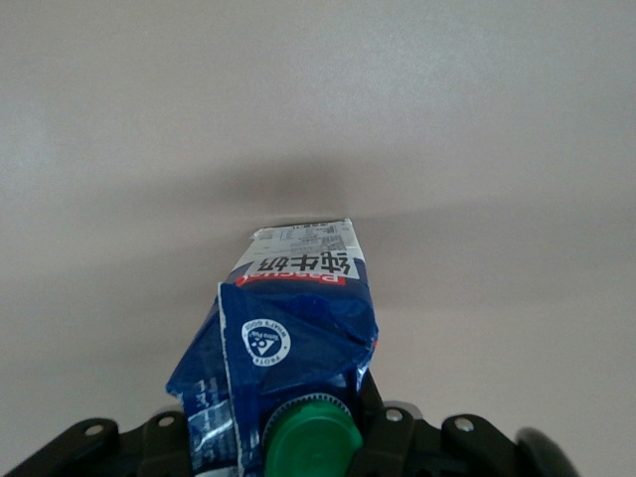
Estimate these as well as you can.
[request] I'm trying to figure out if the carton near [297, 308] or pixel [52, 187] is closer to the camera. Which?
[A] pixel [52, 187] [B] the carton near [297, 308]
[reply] [B]
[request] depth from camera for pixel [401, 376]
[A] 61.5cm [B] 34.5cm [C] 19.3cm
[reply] [B]
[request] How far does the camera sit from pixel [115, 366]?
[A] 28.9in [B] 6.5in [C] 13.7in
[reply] [C]
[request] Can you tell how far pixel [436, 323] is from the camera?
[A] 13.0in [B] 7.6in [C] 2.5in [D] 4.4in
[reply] [A]
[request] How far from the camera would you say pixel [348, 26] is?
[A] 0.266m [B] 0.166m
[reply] [A]
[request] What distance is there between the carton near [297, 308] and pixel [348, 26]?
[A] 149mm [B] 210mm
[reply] [B]
